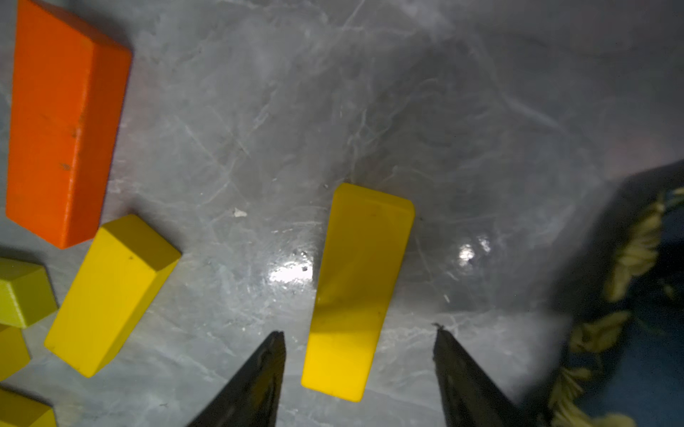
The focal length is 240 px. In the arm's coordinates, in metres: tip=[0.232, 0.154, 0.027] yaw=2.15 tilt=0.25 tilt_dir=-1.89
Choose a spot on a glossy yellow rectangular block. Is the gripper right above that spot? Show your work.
Glossy yellow rectangular block: pixel (358, 281)
Going straight down, the gripper lands at: (352, 337)
Error right in the image ≈ 0.003 m
Error up in the image ≈ 0.024 m
Image right, in the arm's axes = (cos(yaw), sin(yaw)) = (cos(2.15), sin(2.15)) = (-0.547, 0.837)
Image up, in the arm's axes = (-sin(yaw), cos(yaw)) = (-0.837, -0.547)
Move = error right × image right + error up × image up = 0.003 × (-0.547, 0.837) + 0.024 × (-0.837, -0.547) = (-0.022, -0.011) m
New position = tip + move = (0.232, 0.154) + (-0.022, -0.011) = (0.210, 0.143) m
Distance to move = √((-0.022)² + (-0.011)²) = 0.025 m
Lined up (within 0.02 m)? 0.025 ≥ 0.02, so no
